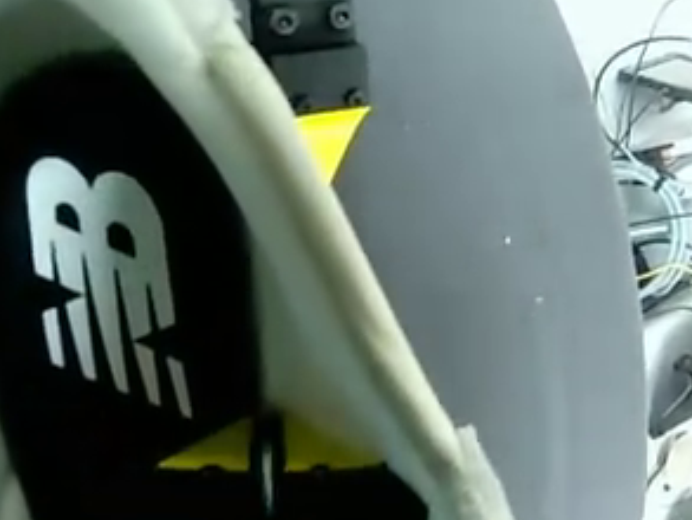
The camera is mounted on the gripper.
Which is closer to where the photo was taken from, the spot at x=445, y=22 or the spot at x=648, y=329?
1: the spot at x=445, y=22
2: the spot at x=648, y=329

1

Distance of the spot at x=648, y=329 relative to the spot at x=379, y=476?
1: 198 centimetres
2: 429 centimetres
3: 92 centimetres

3

Tell me the distance between the camera and the spot at x=312, y=107.
1: 16 centimetres
2: 10 centimetres

2

Please tell me the depth of the spot at x=388, y=450 as seen from the camera.
1: 9 centimetres
2: 15 centimetres
3: 5 centimetres

1

Estimate depth: the spot at x=379, y=476.
1: 16 centimetres
2: 9 centimetres

2

